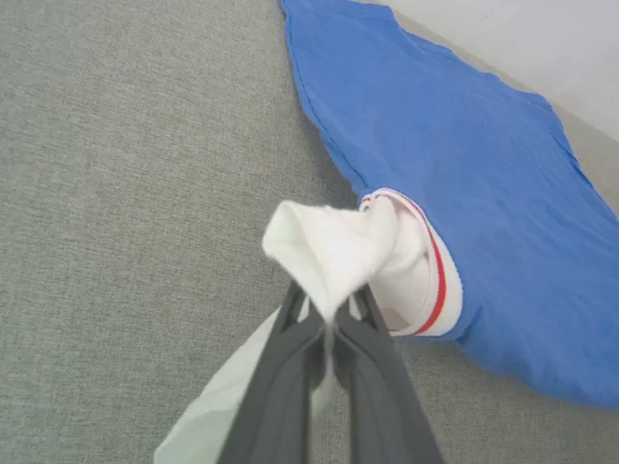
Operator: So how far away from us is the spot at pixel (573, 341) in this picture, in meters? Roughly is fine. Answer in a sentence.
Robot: The spot at pixel (573, 341) appears at a camera distance of 0.26 m.
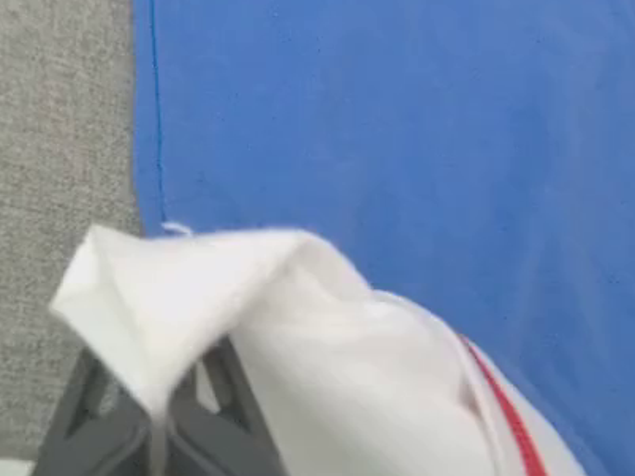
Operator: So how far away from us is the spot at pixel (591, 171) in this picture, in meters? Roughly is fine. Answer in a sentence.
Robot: The spot at pixel (591, 171) appears at a camera distance of 0.23 m.
